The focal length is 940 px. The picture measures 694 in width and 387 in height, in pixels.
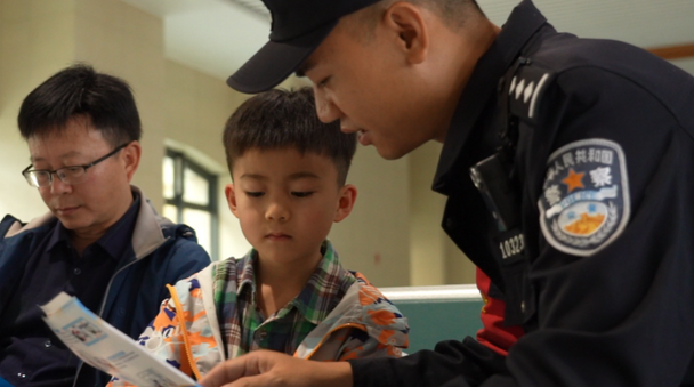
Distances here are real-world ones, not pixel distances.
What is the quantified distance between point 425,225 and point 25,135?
16.7 m

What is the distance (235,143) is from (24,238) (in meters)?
0.77

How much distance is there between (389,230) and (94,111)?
1437 centimetres

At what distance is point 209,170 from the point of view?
47.9ft

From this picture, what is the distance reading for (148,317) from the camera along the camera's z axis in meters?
2.35

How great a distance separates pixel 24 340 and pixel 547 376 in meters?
1.69

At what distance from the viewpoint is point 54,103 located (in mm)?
2519

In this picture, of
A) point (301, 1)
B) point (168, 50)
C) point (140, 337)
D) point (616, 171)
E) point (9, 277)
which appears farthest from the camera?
point (168, 50)

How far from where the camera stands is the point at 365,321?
193cm

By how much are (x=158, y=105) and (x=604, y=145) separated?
1054 cm

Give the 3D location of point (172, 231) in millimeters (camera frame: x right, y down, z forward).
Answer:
(-474, 102, 2525)

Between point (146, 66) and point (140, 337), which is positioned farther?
point (146, 66)

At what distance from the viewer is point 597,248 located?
107 cm

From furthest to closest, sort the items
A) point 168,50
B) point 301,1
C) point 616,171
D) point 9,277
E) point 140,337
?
point 168,50, point 9,277, point 140,337, point 301,1, point 616,171

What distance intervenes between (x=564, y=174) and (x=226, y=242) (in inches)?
536

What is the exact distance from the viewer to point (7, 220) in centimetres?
262

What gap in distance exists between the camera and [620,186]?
1.08 m

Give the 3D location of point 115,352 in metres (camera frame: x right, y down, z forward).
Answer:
(-0.31, 0.21, 1.25)

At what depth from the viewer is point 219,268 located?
2065 mm

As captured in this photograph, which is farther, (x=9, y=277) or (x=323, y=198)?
(x=9, y=277)

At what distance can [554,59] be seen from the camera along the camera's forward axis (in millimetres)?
1239

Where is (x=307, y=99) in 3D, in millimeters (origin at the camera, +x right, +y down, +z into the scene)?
(-91, -215, 2154)

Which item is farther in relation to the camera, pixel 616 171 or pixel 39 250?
pixel 39 250
